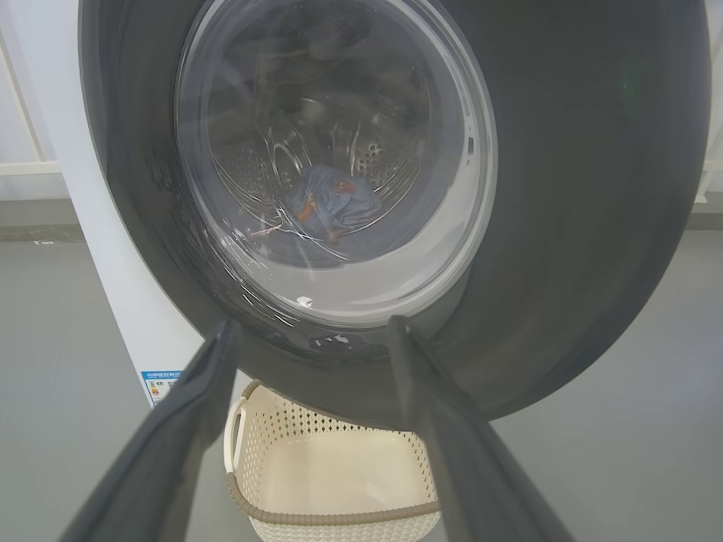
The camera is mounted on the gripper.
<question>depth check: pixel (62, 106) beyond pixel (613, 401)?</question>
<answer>no</answer>
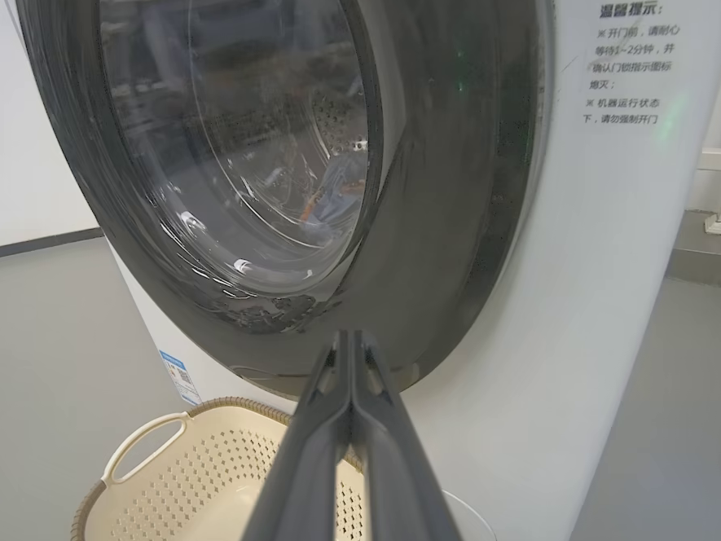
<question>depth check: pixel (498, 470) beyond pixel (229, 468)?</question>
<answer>no</answer>
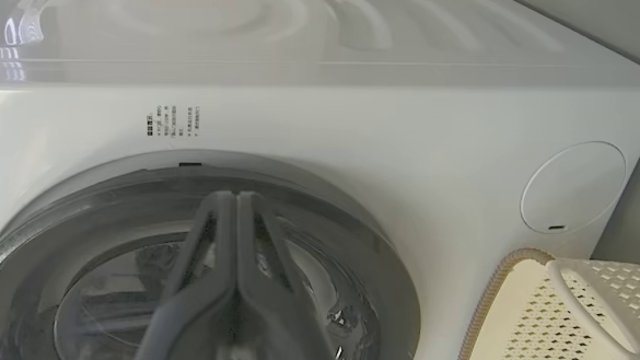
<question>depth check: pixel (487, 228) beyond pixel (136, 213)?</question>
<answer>yes</answer>
